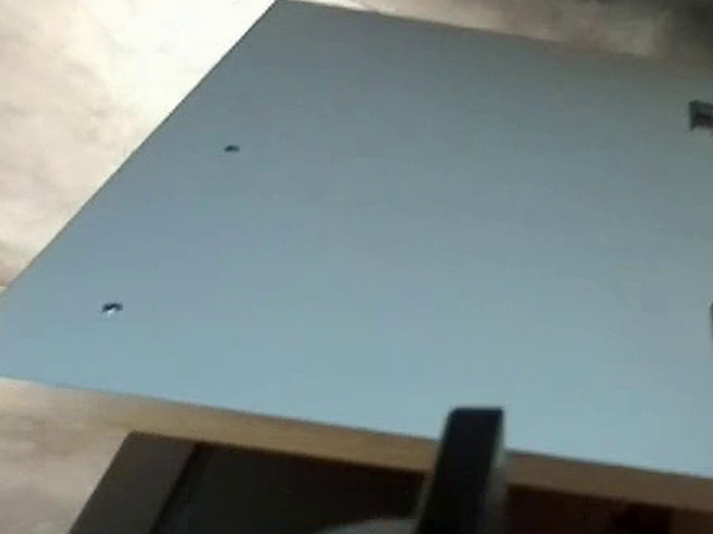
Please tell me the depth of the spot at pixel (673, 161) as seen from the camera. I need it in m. 0.800
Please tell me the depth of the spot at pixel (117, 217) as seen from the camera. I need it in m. 0.664
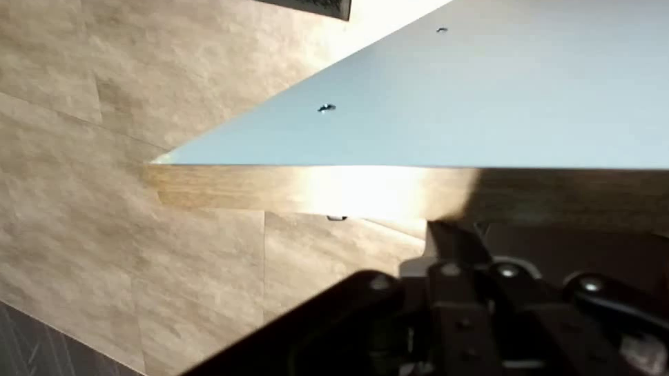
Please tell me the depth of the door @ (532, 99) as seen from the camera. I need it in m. 0.190
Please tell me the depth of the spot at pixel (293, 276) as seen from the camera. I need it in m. 1.197
